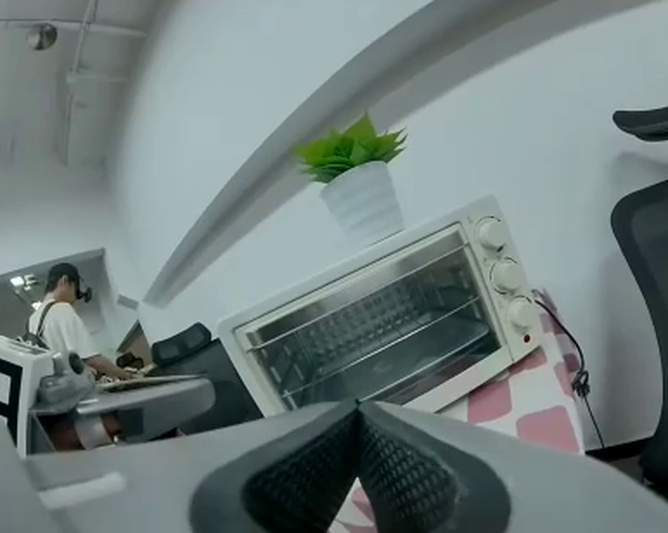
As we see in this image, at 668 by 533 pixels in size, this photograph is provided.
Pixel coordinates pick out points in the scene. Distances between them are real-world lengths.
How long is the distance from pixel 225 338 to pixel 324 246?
683mm

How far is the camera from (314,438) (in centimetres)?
7.1

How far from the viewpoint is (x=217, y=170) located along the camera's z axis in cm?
101.5

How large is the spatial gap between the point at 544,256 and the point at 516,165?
245 mm

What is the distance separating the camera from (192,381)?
17.2 centimetres

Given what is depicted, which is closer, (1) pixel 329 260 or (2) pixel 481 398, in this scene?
(2) pixel 481 398

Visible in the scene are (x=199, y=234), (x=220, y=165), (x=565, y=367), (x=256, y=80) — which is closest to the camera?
(x=565, y=367)

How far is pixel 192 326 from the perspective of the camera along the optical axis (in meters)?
1.437

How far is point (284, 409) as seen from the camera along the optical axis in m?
0.317

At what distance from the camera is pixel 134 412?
0.437 feet

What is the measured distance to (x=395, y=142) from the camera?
330 millimetres

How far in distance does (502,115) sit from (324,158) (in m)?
0.543

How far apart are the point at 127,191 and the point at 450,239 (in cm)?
249.2

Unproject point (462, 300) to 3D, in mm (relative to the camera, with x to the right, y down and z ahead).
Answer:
(205, 53, 383)

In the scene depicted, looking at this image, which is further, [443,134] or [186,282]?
[186,282]

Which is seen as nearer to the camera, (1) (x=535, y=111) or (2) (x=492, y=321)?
(2) (x=492, y=321)

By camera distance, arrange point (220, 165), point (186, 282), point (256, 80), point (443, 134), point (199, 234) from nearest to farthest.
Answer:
point (443, 134) → point (256, 80) → point (220, 165) → point (199, 234) → point (186, 282)

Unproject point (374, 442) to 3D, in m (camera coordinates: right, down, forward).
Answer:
(0.013, 0.062, 0.080)

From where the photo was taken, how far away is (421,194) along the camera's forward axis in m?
0.711

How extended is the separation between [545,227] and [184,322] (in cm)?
240.6

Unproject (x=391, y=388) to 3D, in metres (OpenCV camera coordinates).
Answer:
(0.080, 0.172, 0.340)

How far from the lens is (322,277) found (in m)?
0.315

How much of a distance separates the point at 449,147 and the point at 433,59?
0.869 feet
